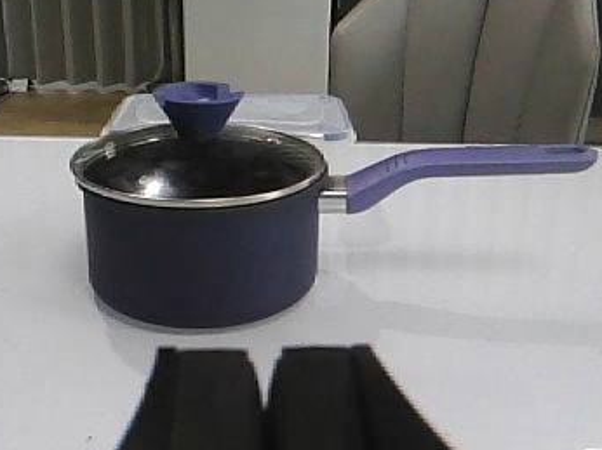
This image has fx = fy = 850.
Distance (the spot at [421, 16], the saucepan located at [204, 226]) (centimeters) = 118.7
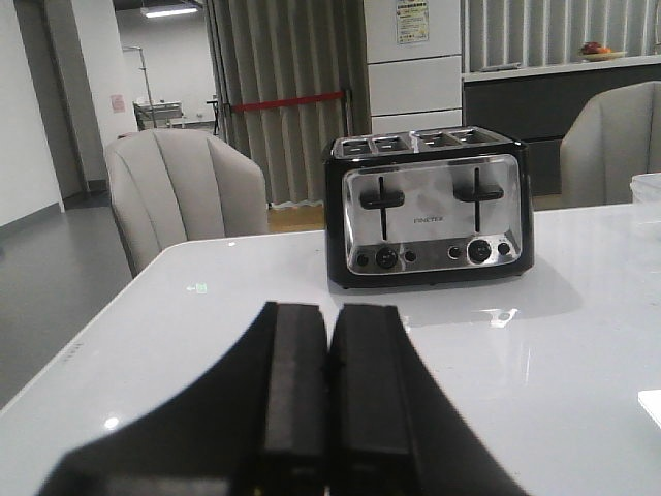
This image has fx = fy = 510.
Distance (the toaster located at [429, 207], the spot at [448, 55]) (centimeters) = 278.4
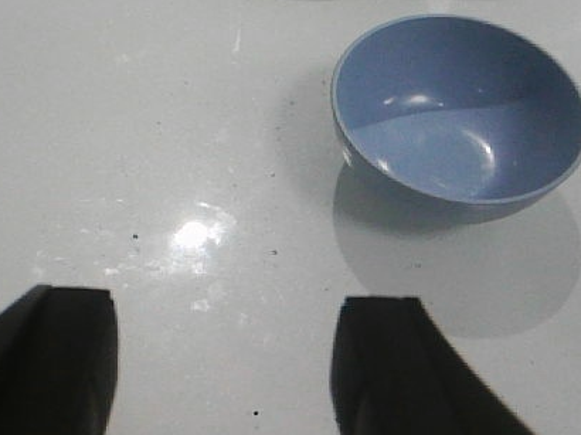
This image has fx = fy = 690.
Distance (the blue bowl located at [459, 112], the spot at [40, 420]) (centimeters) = 39.2
